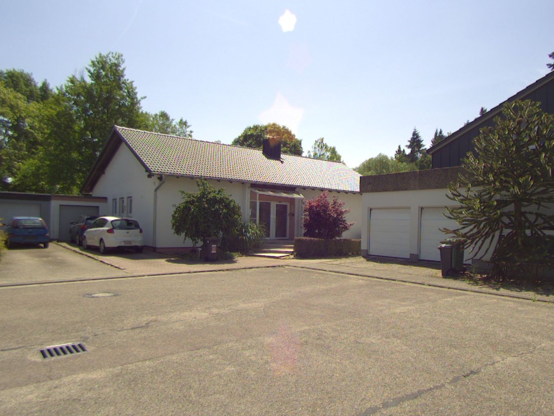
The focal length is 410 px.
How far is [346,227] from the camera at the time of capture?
2673cm

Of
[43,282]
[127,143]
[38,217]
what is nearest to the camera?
[43,282]

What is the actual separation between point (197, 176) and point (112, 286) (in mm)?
7602

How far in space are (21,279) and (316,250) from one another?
1246cm

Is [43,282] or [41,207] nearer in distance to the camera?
[43,282]

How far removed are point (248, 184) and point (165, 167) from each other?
4.54 meters

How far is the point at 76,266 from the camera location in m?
14.0

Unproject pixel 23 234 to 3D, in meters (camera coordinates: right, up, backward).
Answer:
(-11.89, -1.19, -19.75)

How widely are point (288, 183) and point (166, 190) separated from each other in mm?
6749

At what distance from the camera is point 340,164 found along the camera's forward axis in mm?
61088

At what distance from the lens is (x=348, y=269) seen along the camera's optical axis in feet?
46.2

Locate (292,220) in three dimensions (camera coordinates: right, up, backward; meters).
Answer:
(0.90, -0.70, -23.59)

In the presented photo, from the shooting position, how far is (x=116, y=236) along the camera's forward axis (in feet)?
58.5

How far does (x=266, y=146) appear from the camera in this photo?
1108 inches

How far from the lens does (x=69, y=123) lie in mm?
44143

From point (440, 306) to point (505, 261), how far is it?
6.15m

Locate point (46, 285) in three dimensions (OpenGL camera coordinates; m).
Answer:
(-5.67, -1.85, -10.28)

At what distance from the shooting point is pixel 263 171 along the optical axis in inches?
947

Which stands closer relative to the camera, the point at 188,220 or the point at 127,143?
the point at 188,220

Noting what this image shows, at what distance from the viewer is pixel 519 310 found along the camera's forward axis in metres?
7.45

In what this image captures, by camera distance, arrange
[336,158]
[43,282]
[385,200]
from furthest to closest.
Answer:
[336,158]
[385,200]
[43,282]

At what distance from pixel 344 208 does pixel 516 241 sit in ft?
50.4

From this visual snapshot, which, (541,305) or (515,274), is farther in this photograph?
(515,274)
